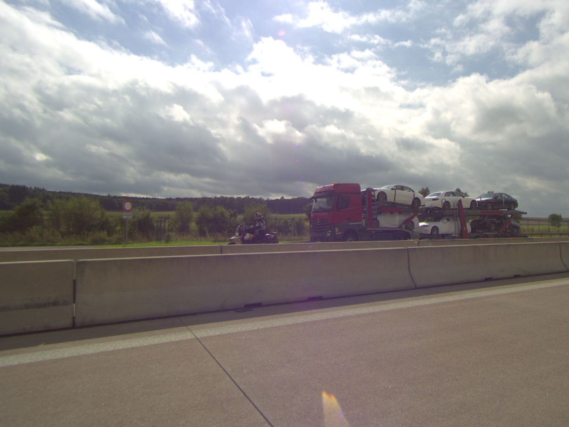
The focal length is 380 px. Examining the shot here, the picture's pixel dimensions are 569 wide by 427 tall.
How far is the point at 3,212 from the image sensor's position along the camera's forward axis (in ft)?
188

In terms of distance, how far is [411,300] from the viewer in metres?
6.43

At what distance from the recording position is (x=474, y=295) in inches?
271

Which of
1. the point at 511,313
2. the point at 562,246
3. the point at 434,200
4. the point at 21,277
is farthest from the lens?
the point at 434,200

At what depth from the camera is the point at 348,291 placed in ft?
22.8

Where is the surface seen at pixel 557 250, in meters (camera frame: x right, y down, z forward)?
(7.96, 1.04, 10.61)

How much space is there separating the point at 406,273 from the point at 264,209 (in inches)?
2714

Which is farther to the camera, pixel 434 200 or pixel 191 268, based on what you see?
pixel 434 200

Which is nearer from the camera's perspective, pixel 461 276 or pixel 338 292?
pixel 338 292

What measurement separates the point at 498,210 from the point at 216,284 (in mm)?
28346

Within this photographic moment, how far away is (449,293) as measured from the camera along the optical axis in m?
6.97

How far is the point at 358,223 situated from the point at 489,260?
12.8 m

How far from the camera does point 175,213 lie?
229 feet

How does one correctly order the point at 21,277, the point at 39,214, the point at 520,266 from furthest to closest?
the point at 39,214, the point at 520,266, the point at 21,277

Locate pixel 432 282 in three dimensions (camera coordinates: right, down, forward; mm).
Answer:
(3178, 1425, 7954)

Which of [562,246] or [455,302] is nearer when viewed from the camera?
[455,302]

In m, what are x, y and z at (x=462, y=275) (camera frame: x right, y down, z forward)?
(4.09, 1.35, 8.47)

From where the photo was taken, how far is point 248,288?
6.19 metres

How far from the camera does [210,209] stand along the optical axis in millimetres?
73868

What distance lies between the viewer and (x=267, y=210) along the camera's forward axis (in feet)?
254

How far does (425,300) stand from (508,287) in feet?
8.20

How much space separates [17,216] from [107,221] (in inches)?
456

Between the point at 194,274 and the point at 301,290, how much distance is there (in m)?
1.83
